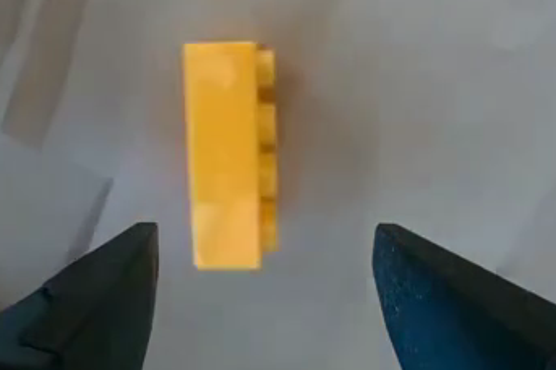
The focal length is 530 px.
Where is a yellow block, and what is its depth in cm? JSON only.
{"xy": [227, 154], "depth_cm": 14.9}
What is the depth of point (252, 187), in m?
0.15
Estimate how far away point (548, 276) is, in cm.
18.8
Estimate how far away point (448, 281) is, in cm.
8.0
